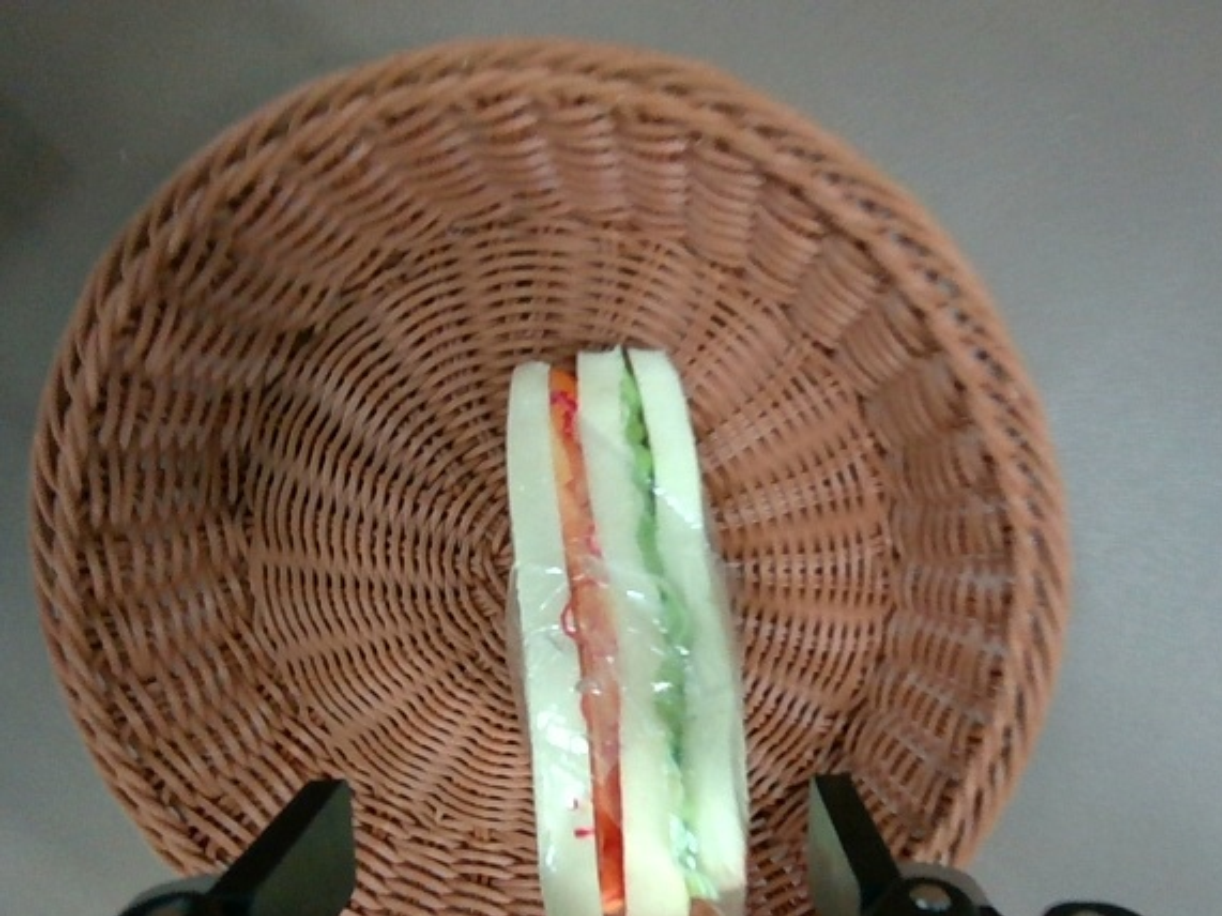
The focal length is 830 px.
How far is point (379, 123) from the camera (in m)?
0.214
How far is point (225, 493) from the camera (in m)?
0.275
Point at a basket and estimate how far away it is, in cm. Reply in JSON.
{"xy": [272, 523], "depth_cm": 27.6}
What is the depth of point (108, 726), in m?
0.251
